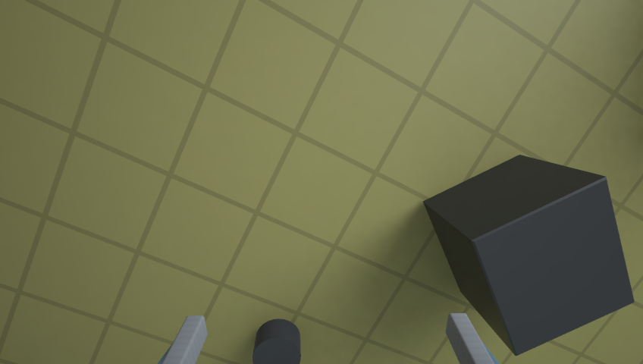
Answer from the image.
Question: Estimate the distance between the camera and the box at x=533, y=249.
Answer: The depth is 13.9 cm.

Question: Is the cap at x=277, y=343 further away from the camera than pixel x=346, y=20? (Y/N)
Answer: Y

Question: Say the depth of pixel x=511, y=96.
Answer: I'd estimate 17.6 cm.

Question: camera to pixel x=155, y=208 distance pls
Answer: About 17.6 cm from the camera.

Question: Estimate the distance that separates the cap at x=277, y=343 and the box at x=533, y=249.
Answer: Best guess: 14.3 cm.

